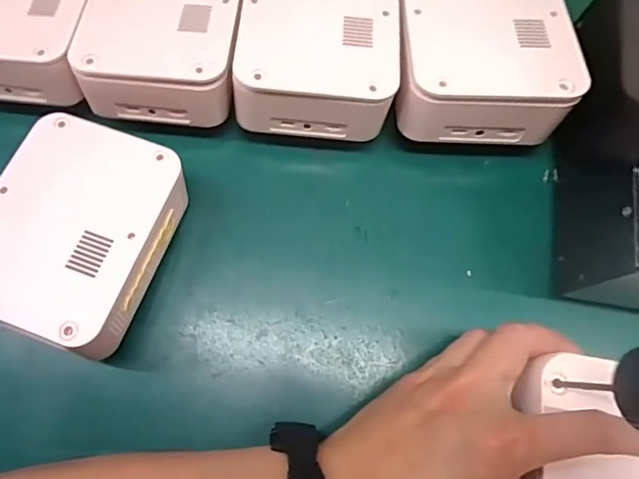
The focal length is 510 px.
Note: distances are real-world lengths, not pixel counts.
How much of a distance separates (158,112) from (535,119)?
232 millimetres

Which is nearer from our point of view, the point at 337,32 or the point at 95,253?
the point at 95,253

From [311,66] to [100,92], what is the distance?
0.441ft

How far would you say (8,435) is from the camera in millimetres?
283

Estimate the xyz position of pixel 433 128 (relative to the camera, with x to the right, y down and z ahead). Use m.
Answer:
(0.069, -0.069, 0.324)

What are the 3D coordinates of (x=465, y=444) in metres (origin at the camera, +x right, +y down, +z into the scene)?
(0.061, 0.088, 0.230)

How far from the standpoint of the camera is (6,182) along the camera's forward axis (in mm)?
276

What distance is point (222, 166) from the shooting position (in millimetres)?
343

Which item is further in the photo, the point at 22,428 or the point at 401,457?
the point at 22,428

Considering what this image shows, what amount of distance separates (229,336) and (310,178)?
117 millimetres

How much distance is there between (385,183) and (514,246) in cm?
8.9

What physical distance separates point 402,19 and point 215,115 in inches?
5.18

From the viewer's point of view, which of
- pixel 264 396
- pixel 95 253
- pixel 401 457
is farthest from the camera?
pixel 264 396

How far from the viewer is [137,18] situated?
0.306 meters

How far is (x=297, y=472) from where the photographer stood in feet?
0.766

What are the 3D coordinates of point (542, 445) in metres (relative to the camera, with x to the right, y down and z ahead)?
(0.093, 0.088, 0.232)

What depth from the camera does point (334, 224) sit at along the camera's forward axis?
339 millimetres

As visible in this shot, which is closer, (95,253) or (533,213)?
(95,253)

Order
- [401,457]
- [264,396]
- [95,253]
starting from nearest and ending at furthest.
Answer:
[401,457]
[95,253]
[264,396]

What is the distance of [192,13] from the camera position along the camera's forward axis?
0.311m

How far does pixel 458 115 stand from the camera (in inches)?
12.58

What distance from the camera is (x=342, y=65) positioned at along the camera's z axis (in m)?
0.306

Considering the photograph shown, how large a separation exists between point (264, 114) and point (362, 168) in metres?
0.078
